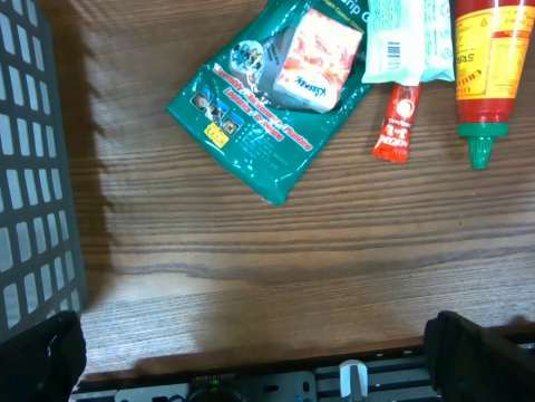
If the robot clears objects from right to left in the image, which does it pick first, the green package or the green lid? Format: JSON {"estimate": "the green lid"}
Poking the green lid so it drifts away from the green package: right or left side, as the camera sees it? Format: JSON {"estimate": "left"}
